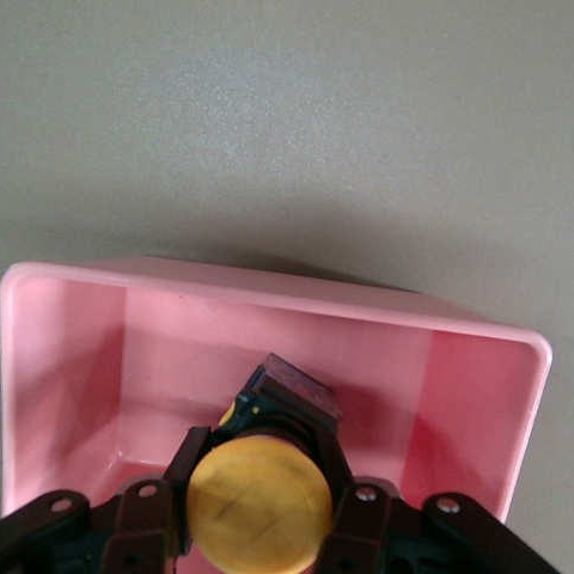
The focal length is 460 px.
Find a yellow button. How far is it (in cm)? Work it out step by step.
Position in the image: (258, 508)
Edges: (187, 504), (331, 504)
Apparent size = 331 - 187 = 144 px
Actual size: about 3.7 cm
Depth = focal length * actual size / apparent size = 460 * 3.7 / 144 = 11.8 cm
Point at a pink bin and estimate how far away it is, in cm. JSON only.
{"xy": [130, 352], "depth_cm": 19.3}
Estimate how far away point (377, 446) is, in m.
0.204
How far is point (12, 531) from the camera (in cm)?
10.0
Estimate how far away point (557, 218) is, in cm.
18.4
